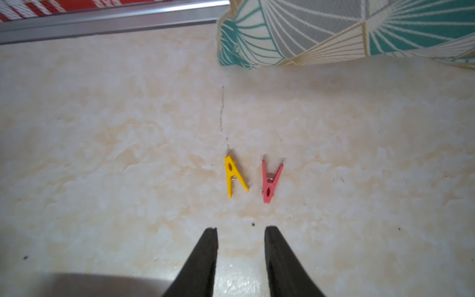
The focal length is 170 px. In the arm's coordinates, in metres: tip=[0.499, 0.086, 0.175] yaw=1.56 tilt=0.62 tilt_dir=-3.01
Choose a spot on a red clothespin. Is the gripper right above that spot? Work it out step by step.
Red clothespin: pixel (270, 183)
Going straight down, the gripper lands at: (249, 199)
Error right in the image: about 0.029 m
Error up in the image: about 0.022 m
Image right, in the arm's axes = (cos(yaw), sin(yaw)) = (cos(1.56), sin(1.56)) = (0.011, 1.000)
Image up, in the arm's axes = (-sin(yaw), cos(yaw)) = (-1.000, 0.011)
Move = error right * image right + error up * image up = 0.029 * (0.011, 1.000) + 0.022 * (-1.000, 0.011) = (-0.022, 0.029) m
New position = tip + move = (0.499, 0.086) + (-0.022, 0.029) = (0.477, 0.115) m
Length of the move = sqrt((-0.022)^2 + 0.029^2) = 0.036 m
Lined up (within 0.02 m)? 0.036 >= 0.02, so no
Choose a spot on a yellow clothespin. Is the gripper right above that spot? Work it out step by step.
Yellow clothespin: pixel (233, 177)
Going straight down, the gripper lands at: (249, 199)
Error right in the image: about -0.023 m
Error up in the image: about 0.030 m
Image right, in the arm's axes = (cos(yaw), sin(yaw)) = (cos(1.56), sin(1.56)) = (0.011, 1.000)
Image up, in the arm's axes = (-sin(yaw), cos(yaw)) = (-1.000, 0.011)
Move = error right * image right + error up * image up = -0.023 * (0.011, 1.000) + 0.030 * (-1.000, 0.011) = (-0.030, -0.023) m
New position = tip + move = (0.499, 0.086) + (-0.030, -0.023) = (0.469, 0.063) m
Length of the move = sqrt((-0.030)^2 + (-0.023)^2) = 0.038 m
Lined up (within 0.02 m)? 0.038 >= 0.02, so no
